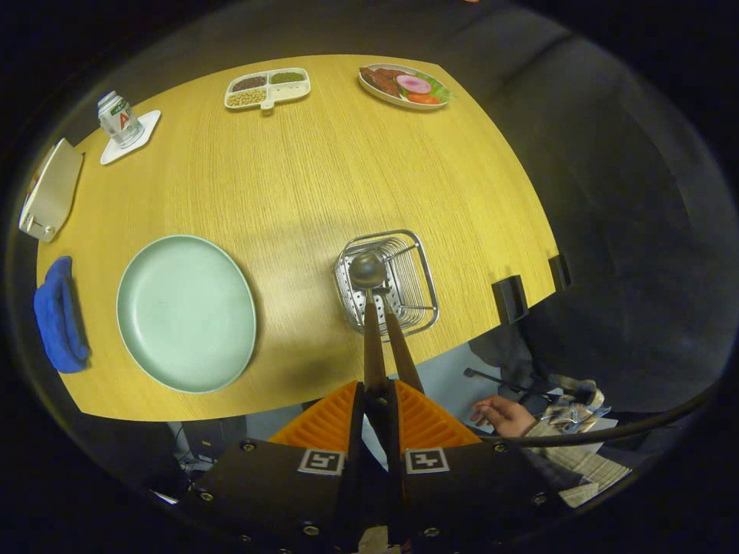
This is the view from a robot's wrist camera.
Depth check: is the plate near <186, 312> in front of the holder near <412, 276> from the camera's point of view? Yes.
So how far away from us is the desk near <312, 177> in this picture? Approximately 32.4 cm.
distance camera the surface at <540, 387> Approximately 76.4 cm.
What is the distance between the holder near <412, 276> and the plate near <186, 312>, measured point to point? Approximately 29.6 cm.
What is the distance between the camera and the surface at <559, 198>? Approximately 43.3 cm.
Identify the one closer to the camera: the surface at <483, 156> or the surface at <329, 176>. The surface at <329, 176>.
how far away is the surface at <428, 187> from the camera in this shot Approximately 36.8 cm.
